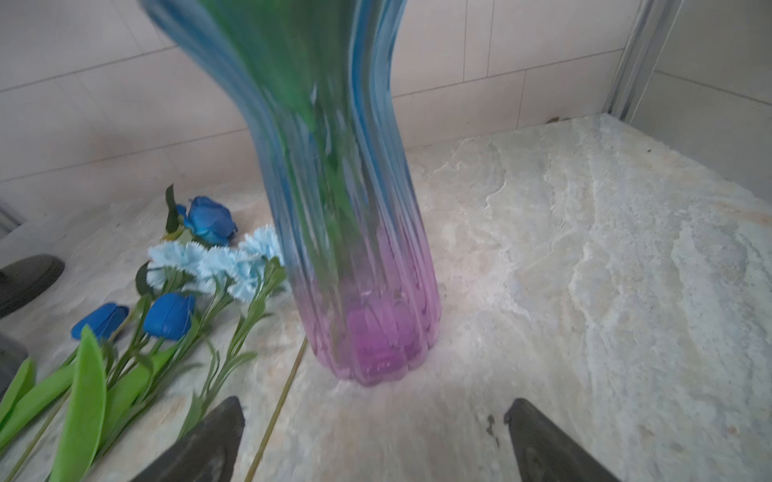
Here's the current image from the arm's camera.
Query: How should the gripper move sideways to line up with the green leaf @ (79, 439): to the left or to the right?
[A] left
[B] right
Result: [A]
Query: With respect to the camera, is the green leaf moved farther or closer when it's brought to the bloom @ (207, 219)?
[A] farther
[B] closer
Result: [A]
Query: Is the end effector positioned to the right of the bloom?
[A] No
[B] Yes
Result: [B]
Query: in the photo, does the bloom have to go down or up to get to the green leaf?
[A] down
[B] up
Result: [A]
